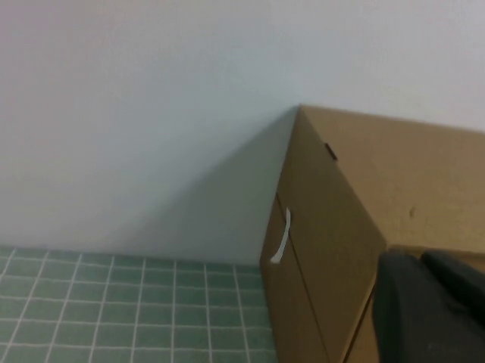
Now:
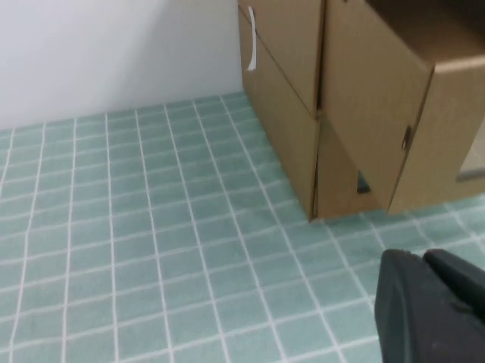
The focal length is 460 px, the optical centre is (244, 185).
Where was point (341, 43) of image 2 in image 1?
hidden
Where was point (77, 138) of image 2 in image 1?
[75, 281]
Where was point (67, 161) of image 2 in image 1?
[56, 309]
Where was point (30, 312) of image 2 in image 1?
out of view
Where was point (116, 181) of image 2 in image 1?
[99, 350]
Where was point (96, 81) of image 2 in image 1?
[115, 226]
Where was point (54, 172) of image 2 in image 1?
[38, 320]
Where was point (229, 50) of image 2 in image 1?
[255, 228]
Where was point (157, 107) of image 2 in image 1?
[167, 262]
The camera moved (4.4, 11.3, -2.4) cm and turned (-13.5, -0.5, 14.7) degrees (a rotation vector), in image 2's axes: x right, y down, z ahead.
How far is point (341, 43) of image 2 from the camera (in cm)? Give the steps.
In image 1: hidden, so can't triangulate
Depth: about 37.7 cm
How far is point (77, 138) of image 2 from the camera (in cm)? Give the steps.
In image 1: (75, 281)
Lens distortion: small
Without the rotation = (75, 281) rotated by (13.5, 0.5, -14.7) degrees = (100, 210)
Shift in y = 210 - 138 = 72 px
Pixels from centre = 210 - 185 = 25 px
Depth = (focal length * move down - pixels from centre * move ahead) / shift = (460 * 11.3 - 25 * (-2.4)) / 72 = (5198 - (-60)) / 72 = 5258 / 72 = 73.0 cm
